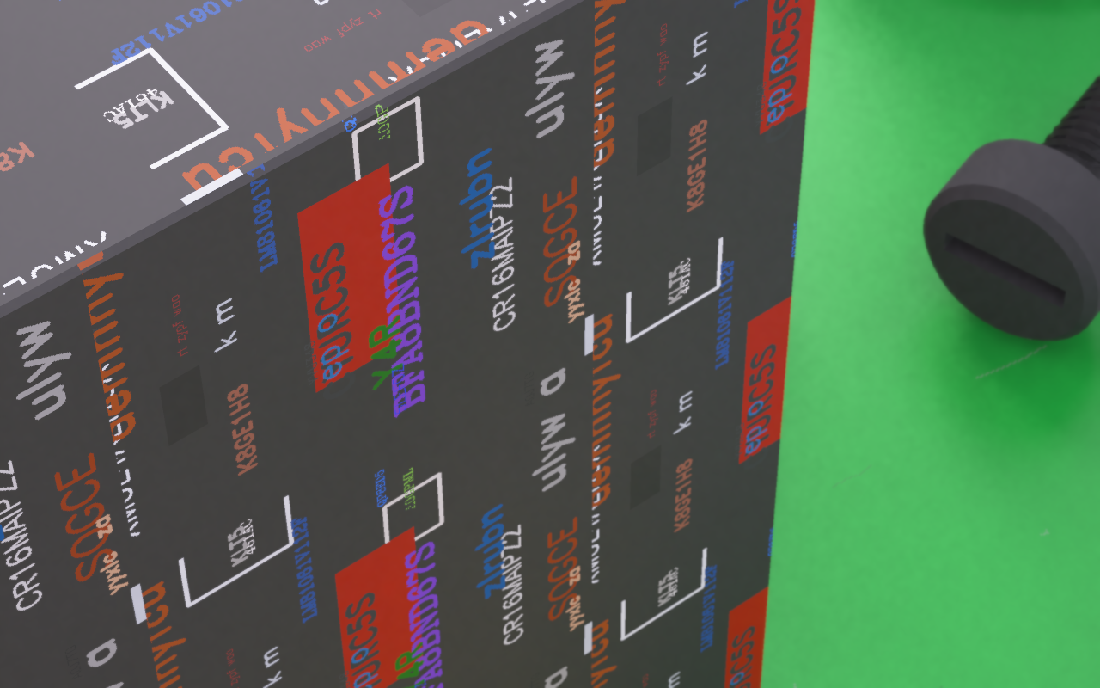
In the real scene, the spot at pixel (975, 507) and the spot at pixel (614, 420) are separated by 16.8 centimetres, point to point.
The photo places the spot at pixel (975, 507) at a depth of 58.1 centimetres.
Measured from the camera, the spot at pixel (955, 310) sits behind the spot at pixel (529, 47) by 24.9 centimetres.
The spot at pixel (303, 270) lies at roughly 36.3 centimetres from the camera.
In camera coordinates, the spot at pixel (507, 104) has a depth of 36.7 centimetres.
